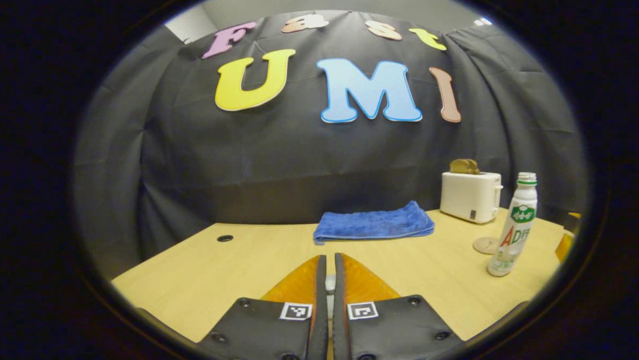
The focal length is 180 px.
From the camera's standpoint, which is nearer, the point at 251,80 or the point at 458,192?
the point at 458,192

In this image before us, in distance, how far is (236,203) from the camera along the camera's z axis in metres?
0.605

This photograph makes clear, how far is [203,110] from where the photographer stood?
1.818ft

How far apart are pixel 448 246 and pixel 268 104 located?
0.759m

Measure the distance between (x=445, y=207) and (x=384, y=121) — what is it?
0.444 meters

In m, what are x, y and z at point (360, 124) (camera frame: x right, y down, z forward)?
(0.141, -0.220, 0.565)

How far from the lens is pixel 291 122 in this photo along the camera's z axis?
0.566 metres

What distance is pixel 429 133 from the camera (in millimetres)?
563

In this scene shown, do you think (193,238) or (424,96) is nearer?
(193,238)

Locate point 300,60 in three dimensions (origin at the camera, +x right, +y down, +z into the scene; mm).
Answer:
(-86, -558, 547)

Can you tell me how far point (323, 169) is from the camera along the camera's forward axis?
58.1 cm

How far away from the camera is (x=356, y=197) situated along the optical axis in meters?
0.595

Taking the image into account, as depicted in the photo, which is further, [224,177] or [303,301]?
[224,177]

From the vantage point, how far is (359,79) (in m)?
0.549

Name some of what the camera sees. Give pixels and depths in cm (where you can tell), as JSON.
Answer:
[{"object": "bottle", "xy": [512, 225]}, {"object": "lid", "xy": [330, 283], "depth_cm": 8.6}, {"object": "round coaster", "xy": [486, 245]}]

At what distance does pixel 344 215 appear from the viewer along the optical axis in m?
0.591

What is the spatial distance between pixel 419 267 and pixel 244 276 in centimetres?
36.4

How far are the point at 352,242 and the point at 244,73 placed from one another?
83.0 cm
